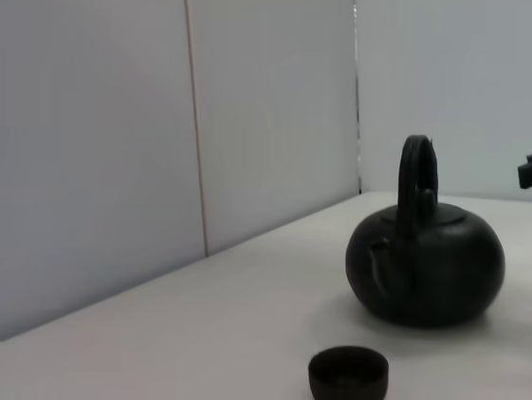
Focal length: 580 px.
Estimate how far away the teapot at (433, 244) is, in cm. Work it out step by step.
Actual span ≈ 11.7 cm
Opposite edges: (376, 212), (501, 283)
Span in the image = √((501 − 376)² + (283 − 212)²) = 144 px
Distance from the camera = focal length × actual span ÷ span in the image = 580 × 11.7 ÷ 144 = 47.1 cm
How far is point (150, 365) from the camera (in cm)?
44.4
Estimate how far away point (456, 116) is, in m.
0.913
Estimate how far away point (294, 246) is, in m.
0.727
